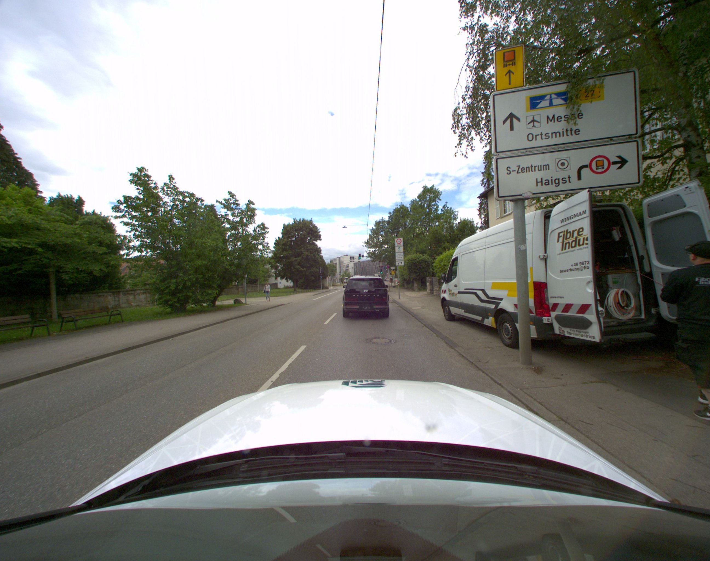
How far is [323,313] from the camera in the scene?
39.2ft

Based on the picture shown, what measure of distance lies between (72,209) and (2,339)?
10.5 meters

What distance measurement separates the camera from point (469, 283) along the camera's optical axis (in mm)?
7019

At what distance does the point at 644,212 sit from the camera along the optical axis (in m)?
4.19

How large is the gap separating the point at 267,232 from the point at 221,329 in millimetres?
8665

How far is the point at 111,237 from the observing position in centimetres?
1362

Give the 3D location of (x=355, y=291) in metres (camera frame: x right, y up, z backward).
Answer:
(-0.15, -0.46, -9.80)

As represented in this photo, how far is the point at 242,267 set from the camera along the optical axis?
17244mm

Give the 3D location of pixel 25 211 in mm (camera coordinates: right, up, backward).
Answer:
(-14657, 2934, -11641)

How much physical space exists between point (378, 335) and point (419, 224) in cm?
3345

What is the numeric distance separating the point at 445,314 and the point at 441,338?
2.72 meters

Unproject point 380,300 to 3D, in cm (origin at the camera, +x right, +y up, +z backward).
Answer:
(74, -78, -985)

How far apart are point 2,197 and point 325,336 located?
17.2 meters

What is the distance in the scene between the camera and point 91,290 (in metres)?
16.4

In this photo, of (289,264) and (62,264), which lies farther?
(289,264)

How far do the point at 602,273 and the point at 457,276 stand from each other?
3.46 meters

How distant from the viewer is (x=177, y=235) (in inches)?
520

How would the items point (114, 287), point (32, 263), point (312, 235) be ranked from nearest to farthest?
point (32, 263) < point (114, 287) < point (312, 235)

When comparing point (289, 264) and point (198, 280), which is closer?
point (198, 280)

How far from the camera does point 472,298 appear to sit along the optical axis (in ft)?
22.5

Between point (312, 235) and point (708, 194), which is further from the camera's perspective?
point (312, 235)

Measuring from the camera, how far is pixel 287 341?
21.4 ft

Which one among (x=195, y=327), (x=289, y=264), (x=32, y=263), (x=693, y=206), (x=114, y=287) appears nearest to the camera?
(x=693, y=206)
